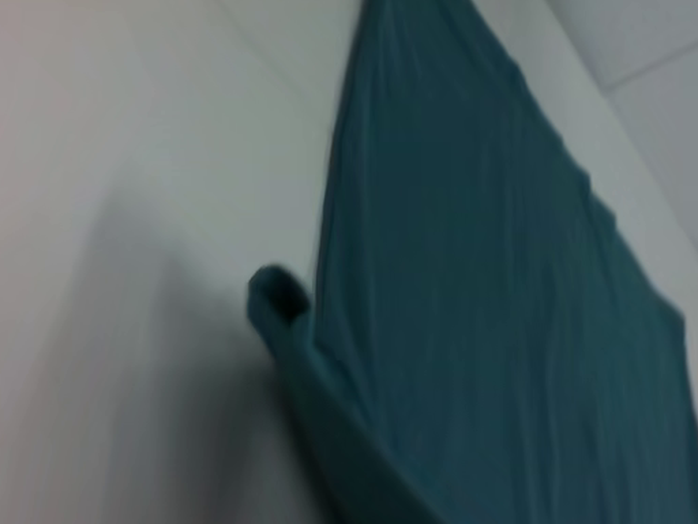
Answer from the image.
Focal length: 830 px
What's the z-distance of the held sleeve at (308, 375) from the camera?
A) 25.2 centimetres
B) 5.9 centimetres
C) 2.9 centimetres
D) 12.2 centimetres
A) 25.2 centimetres
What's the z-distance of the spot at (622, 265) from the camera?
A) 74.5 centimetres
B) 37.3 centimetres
A) 74.5 centimetres
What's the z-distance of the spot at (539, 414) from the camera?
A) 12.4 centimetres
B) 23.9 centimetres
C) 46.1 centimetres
C) 46.1 centimetres
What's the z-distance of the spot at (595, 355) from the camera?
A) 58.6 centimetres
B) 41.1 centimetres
A) 58.6 centimetres
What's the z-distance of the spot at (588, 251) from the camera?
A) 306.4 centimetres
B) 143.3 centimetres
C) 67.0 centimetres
C) 67.0 centimetres
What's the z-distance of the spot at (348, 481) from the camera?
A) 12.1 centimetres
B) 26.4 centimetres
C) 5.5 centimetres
B) 26.4 centimetres
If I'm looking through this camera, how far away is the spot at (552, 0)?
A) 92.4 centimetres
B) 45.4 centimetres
A) 92.4 centimetres
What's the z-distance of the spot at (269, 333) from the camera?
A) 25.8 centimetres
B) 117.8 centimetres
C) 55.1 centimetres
A) 25.8 centimetres
